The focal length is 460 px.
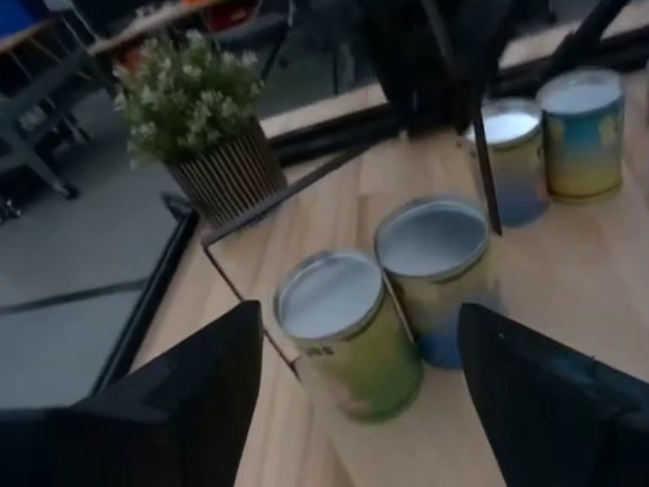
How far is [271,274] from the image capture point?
1.716 feet

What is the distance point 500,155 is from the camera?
387mm

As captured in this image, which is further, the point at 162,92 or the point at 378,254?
the point at 162,92

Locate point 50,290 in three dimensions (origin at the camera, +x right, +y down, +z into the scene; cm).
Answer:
(-150.7, 25.8, 252.0)

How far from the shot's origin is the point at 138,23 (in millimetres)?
3058

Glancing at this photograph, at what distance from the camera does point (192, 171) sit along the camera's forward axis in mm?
551

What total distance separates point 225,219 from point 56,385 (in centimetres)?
175.9

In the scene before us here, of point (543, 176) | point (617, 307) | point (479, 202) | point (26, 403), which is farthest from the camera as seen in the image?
point (26, 403)

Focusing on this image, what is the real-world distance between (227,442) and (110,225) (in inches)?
120.22

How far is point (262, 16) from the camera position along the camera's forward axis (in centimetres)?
328.8

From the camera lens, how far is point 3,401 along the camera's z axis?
1.960m

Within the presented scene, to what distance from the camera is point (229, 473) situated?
0.265 feet

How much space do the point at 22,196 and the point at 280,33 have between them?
2.421 meters

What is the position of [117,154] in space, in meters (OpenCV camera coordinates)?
(-1.677, -0.723, 3.725)

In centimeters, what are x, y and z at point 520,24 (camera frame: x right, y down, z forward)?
(12.1, -13.5, 28.3)

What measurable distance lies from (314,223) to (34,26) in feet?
12.278

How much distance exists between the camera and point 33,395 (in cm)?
191.9

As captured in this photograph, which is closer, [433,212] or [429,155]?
[433,212]

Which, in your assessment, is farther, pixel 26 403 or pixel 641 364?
pixel 26 403

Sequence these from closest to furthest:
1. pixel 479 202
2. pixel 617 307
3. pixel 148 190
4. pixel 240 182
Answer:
pixel 617 307 → pixel 479 202 → pixel 240 182 → pixel 148 190

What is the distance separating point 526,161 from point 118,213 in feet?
9.594

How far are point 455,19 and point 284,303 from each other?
0.205m

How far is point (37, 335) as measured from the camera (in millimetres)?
2235
